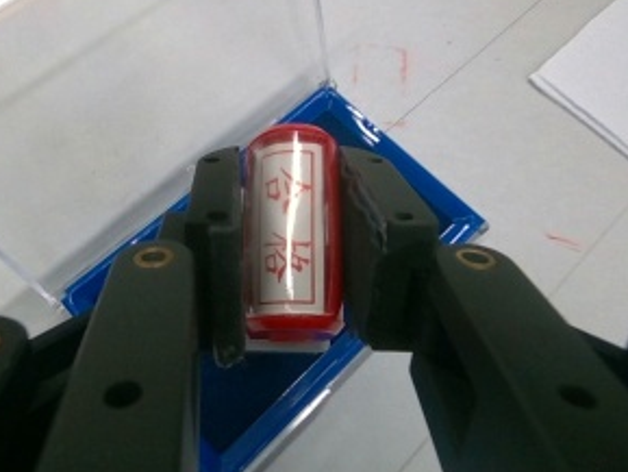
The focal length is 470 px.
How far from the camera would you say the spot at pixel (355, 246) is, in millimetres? It's about 99 mm away.
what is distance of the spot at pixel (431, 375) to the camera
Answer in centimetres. I'd estimate 8.3 cm.
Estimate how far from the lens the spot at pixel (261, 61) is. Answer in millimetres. I'd say 215 mm.
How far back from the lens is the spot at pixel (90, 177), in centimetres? 18.4 cm from the camera.
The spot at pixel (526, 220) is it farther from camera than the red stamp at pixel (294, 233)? Yep.
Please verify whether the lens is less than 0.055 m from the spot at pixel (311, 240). Nope.
